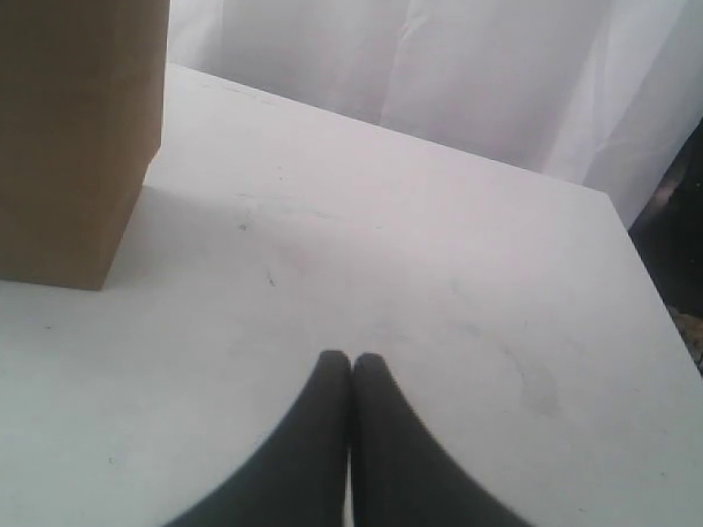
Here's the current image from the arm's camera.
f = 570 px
### Next: the surface at (62, 127) or the surface at (379, 455), which is closer to the camera?
surface at (379, 455)

### Which is nearer to the camera, would you say: the surface at (342, 98) or the surface at (91, 344)?
surface at (91, 344)

### Of the surface at (470, 165) and the surface at (626, 392), which is a longer way from the camera?
surface at (470, 165)

### In three-dimensional space, how far apart are the surface at (470, 165) and the surface at (626, 392)? Answer in cm.
35.5

### Distance between the surface at (379, 455) and the surface at (342, 98) please
Answer in cm.
75.7

